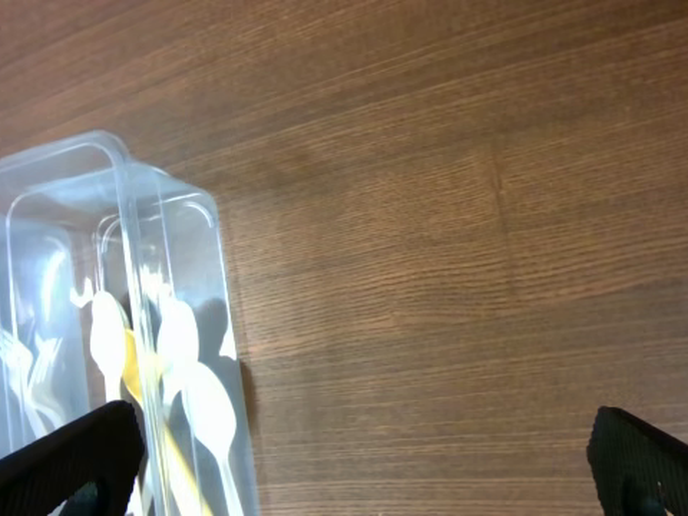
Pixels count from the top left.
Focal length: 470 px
In a NumPy image array indexed as img[row, col] with row 0 at the top, is the row index of the yellow spoon at pixel [185, 488] smaller than that of the white spoon at pixel [207, 402]?
Answer:
no
Which is safer from a crop that removes the bottom part of the photo, the yellow spoon at pixel [185, 488] or the white spoon at pixel [207, 402]?
Answer:
the white spoon
Turned upside down by a half turn, would the image show the white spoon at pixel [207, 402] in its right half?
Answer:
yes
Turn this photo upside down. Is the gripper then to the right or left of the white spoon at pixel [207, 402]?
Answer:
left
